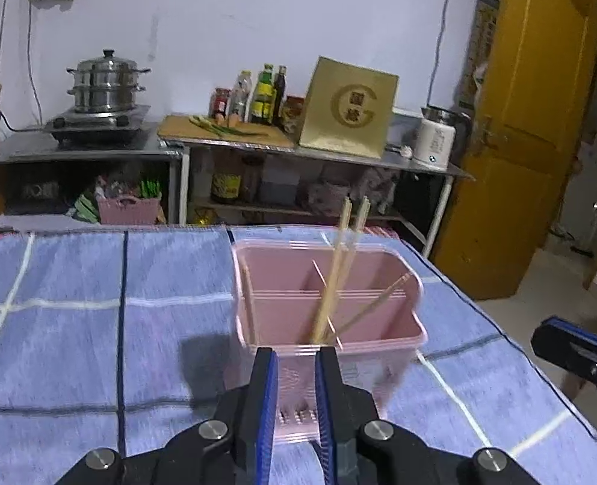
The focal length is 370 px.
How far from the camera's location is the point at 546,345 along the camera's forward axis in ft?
0.49

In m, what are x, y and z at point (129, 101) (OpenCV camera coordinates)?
(-0.595, -0.504, 1.148)

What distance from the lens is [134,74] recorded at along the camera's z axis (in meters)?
1.12

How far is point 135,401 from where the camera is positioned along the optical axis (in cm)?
28.8

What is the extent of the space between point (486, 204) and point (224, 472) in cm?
179.0

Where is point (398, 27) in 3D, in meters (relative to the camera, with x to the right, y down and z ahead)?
(0.466, -1.015, 1.485)

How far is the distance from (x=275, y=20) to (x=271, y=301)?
58.52 inches

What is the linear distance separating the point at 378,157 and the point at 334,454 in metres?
1.31

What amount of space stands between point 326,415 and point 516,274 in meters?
2.29

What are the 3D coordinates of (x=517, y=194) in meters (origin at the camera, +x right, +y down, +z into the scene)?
(1.109, -0.260, 1.637)

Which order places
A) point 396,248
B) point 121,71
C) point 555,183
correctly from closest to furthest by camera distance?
1. point 396,248
2. point 121,71
3. point 555,183

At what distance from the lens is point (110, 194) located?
44.19 inches

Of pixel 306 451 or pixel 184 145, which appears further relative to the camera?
pixel 184 145

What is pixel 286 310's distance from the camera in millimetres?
281

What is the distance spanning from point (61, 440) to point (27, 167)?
4.085ft

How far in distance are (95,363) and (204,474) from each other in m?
0.32

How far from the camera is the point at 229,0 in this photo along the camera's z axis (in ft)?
4.24

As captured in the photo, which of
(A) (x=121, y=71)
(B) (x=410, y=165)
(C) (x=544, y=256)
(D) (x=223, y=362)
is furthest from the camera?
(C) (x=544, y=256)

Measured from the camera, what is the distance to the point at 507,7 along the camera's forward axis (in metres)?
1.14

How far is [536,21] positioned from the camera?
1.19m

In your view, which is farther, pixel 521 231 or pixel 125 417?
pixel 521 231

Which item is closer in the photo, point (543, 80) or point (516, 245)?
point (543, 80)

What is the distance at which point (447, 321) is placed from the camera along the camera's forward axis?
0.48 meters
